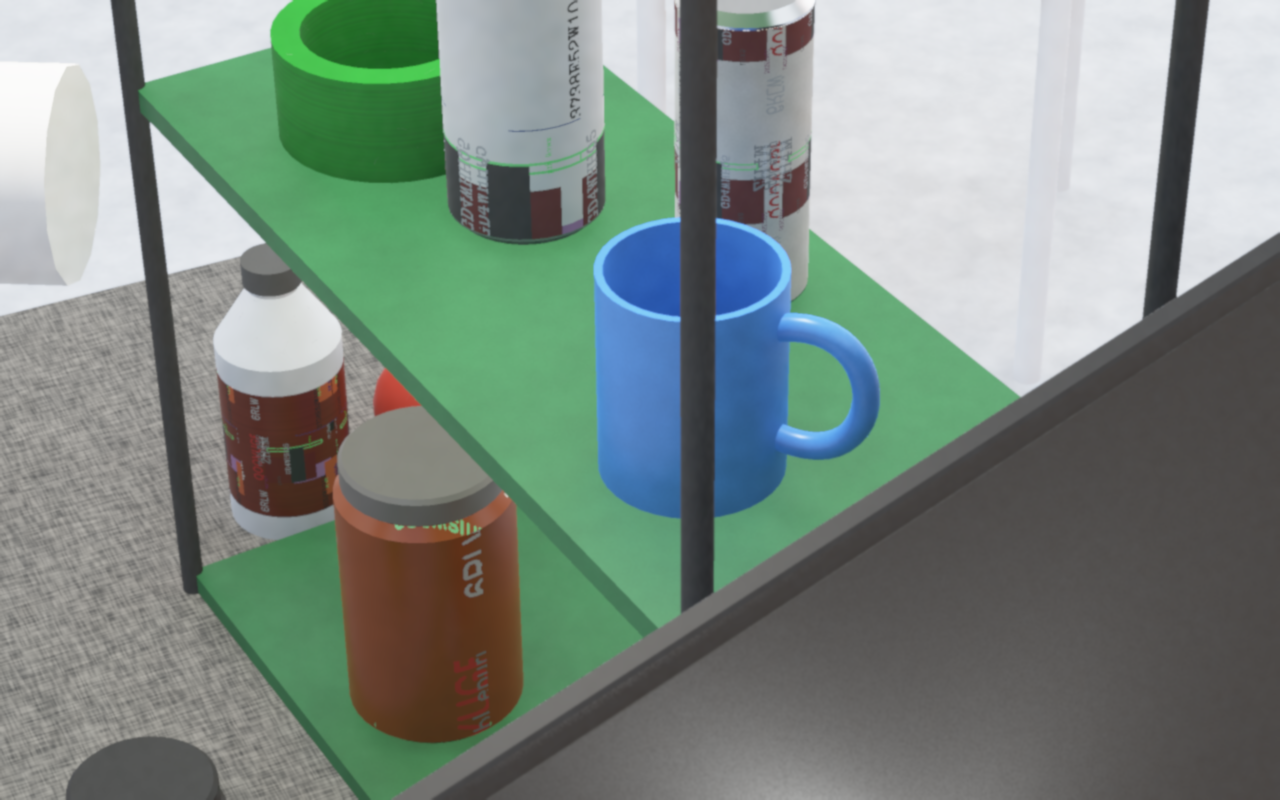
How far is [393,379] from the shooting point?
155.2cm

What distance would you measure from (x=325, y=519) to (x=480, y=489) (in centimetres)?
24.0

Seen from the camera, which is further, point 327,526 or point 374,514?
point 327,526

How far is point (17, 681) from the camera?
143.7 cm

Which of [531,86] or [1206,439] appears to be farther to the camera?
[531,86]

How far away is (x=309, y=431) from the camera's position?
1492mm

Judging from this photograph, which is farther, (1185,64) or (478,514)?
(478,514)

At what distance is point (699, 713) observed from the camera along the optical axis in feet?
2.30

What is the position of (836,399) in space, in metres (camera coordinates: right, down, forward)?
(0.075, 0.000, 1.123)

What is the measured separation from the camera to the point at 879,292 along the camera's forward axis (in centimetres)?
118.4

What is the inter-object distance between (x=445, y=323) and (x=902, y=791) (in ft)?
1.41

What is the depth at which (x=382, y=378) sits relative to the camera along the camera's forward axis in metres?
1.56

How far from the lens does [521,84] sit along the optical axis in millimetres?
1169

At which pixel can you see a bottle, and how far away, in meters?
[280, 400], 1.477 meters

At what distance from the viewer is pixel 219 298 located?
67.61 inches

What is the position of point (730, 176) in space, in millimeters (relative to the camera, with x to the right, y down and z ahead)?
(35, -85, 1130)

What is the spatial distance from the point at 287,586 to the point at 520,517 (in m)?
0.13

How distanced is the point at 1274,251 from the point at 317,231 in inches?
20.17
